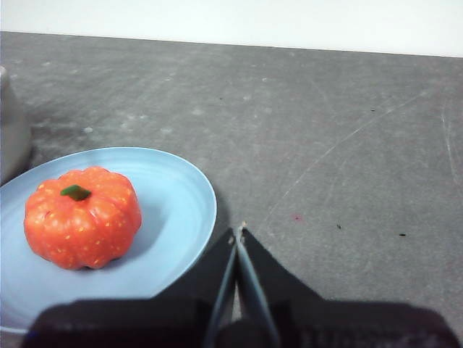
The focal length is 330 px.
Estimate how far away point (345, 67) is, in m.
0.62
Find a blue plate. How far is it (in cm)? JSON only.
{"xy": [176, 195], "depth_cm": 31.8}
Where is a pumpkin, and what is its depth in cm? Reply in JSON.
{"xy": [82, 220], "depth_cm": 22.4}
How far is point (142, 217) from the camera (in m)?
0.30
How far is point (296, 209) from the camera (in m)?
0.31
